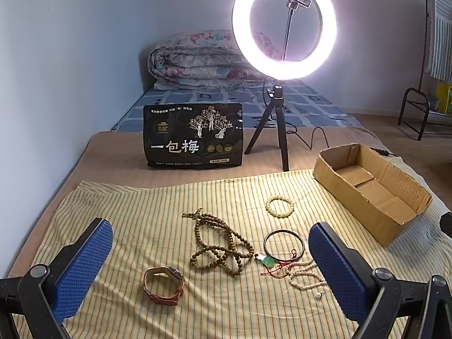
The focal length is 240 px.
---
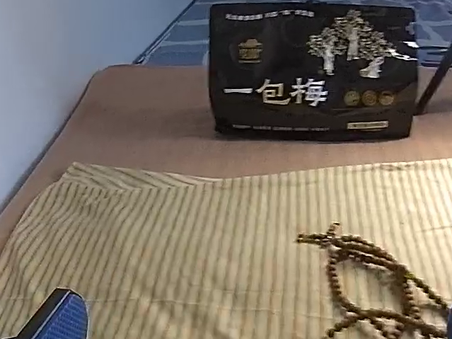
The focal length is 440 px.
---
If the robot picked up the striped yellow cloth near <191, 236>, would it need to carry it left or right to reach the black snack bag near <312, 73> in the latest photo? Right
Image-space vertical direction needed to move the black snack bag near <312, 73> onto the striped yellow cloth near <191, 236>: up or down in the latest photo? Down
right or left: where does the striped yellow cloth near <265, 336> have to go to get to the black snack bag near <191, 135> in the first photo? Left
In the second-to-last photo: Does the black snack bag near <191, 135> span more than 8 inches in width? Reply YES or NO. NO
